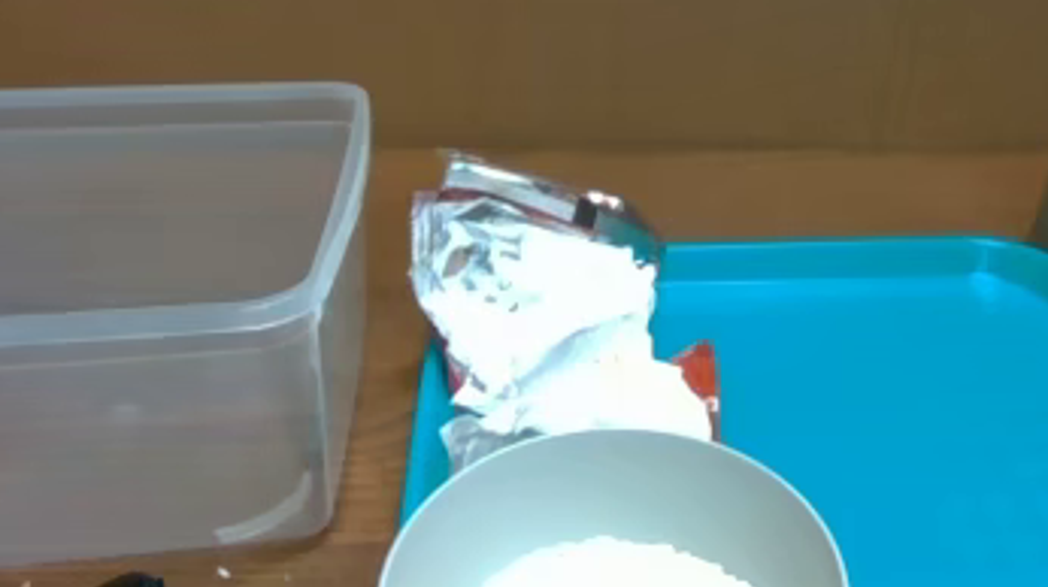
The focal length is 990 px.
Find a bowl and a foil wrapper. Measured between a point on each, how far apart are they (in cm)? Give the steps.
Bowl: at (631, 485), depth ≈ 30.3 cm
Foil wrapper: at (537, 252), depth ≈ 38.9 cm
Difference in the image plane ≈ 8.4 cm
Depth difference = 38.9 - 30.3 = 8.6 cm
Total distance = √(difference in the image plane² + depth difference²) = √(8.4² + 8.6²) = 12.0 cm
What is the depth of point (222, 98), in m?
0.398
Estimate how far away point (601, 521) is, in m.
0.306
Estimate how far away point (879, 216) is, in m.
0.545
